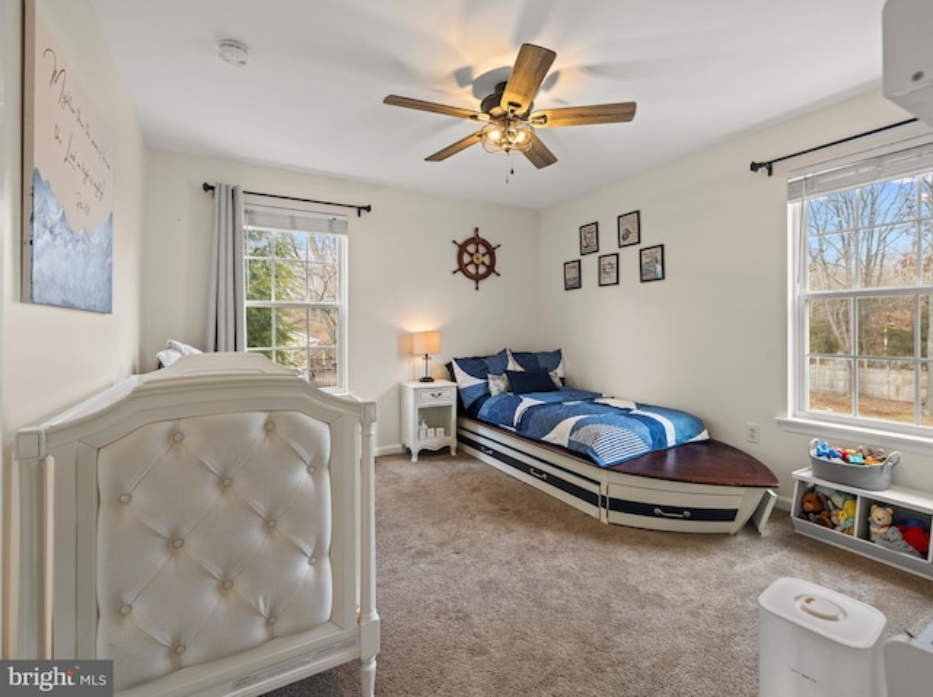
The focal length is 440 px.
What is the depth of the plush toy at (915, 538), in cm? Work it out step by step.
Endpoints: (899, 523), (927, 555)
True size ≈ 20.1 cm
Apparent size = sqrt((927 - 899)^2 + (555 - 523)^2) = 43 px
Distance from the camera = focal length * true size / apparent size = 440 * 20.1 / 43 = 205.7 cm
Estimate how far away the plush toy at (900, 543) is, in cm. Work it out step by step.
Endpoints: (874, 538), (921, 554)
True size ≈ 24.6 cm
Apparent size = sqrt((921 - 874)^2 + (554 - 538)^2) = 50 px
Distance from the camera = focal length * true size / apparent size = 440 * 24.6 / 50 = 216.5 cm
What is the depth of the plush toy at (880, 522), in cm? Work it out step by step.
Endpoints: (881, 504), (875, 541)
True size ≈ 19.0 cm
Apparent size = sqrt((881 - 875)^2 + (541 - 504)^2) = 37 px
Distance from the camera = focal length * true size / apparent size = 440 * 19.0 / 37 = 225.9 cm
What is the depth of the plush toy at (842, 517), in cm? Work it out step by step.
Endpoints: (848, 499), (848, 534)
True size ≈ 18.7 cm
Apparent size = 534 - 499 = 35 px
Distance from the camera = focal length * true size / apparent size = 440 * 18.7 / 35 = 235.1 cm
